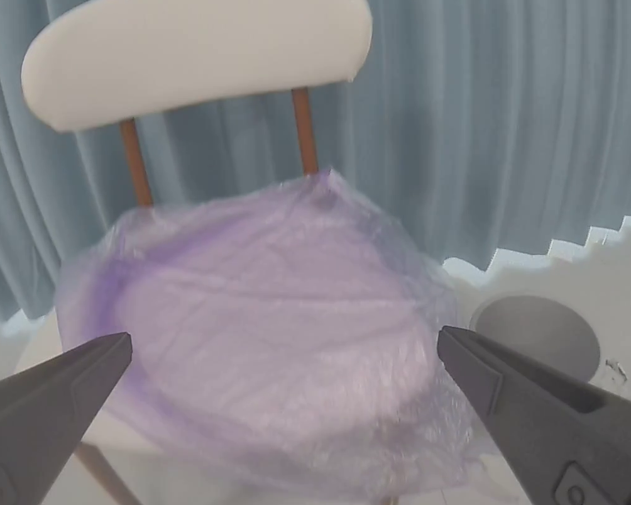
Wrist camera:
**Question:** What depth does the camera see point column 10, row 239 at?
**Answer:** The depth is 69.1 centimeters.

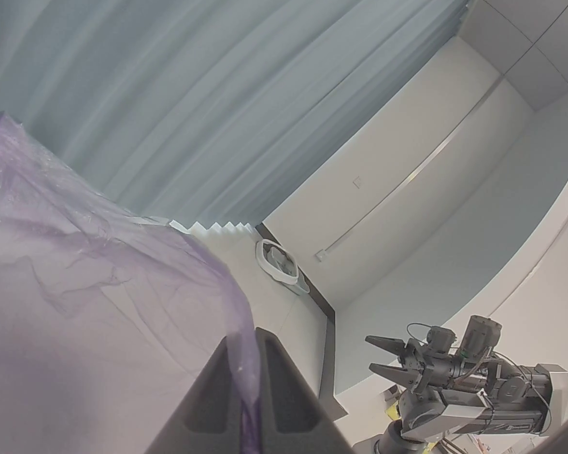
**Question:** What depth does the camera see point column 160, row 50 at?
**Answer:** The depth is 44.0 centimeters.

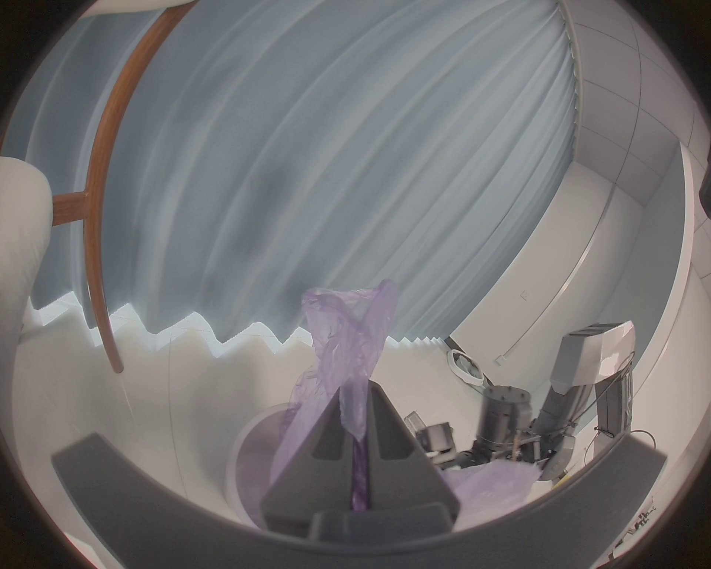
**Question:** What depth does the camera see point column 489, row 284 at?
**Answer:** The depth is 159.1 centimeters.

